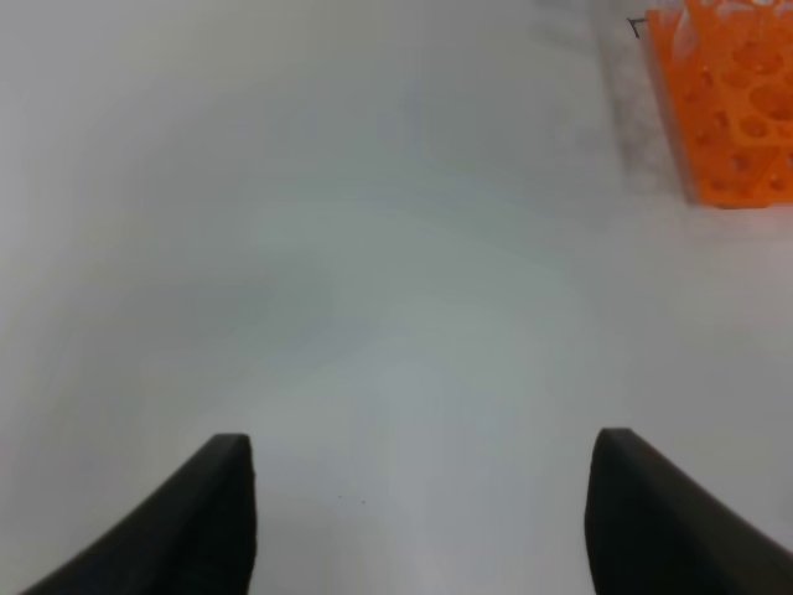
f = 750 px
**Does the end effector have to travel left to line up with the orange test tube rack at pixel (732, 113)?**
No.

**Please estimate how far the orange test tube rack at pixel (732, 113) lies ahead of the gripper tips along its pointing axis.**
33.6 centimetres.

